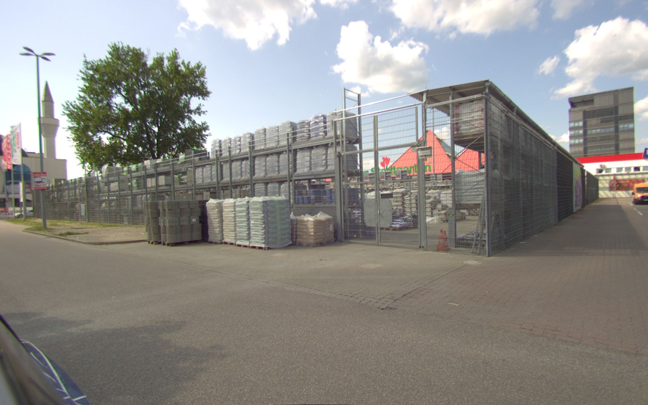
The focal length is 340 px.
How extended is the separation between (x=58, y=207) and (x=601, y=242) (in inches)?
1892

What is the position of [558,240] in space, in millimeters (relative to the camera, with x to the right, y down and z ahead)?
(8276, 1301, 11635)

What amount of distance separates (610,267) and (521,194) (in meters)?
5.07

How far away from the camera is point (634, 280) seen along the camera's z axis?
5.77 meters

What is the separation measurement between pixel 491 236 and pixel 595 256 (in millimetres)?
2298

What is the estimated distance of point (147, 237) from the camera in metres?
15.7

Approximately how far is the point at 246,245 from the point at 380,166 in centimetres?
510

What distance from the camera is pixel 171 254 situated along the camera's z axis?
10.4m

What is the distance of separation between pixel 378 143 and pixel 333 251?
141 inches

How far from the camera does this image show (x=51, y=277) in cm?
763

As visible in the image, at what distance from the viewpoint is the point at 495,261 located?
7.97m

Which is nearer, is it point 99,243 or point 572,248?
point 572,248

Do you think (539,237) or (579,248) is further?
(539,237)

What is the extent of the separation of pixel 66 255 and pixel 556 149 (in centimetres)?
2371

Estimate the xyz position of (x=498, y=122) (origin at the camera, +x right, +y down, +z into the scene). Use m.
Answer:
(4.95, -2.13, 9.30)

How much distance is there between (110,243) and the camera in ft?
45.4

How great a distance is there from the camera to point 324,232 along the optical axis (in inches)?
448

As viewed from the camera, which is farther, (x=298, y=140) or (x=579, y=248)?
(x=298, y=140)

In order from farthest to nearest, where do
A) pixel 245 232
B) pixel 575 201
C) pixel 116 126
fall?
pixel 116 126, pixel 575 201, pixel 245 232

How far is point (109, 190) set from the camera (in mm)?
27689

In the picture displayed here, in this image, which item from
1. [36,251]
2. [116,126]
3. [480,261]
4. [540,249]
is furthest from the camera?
[116,126]

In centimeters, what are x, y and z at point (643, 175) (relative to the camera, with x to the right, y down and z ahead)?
(6184, -474, 6419)

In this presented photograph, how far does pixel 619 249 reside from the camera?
9.20m
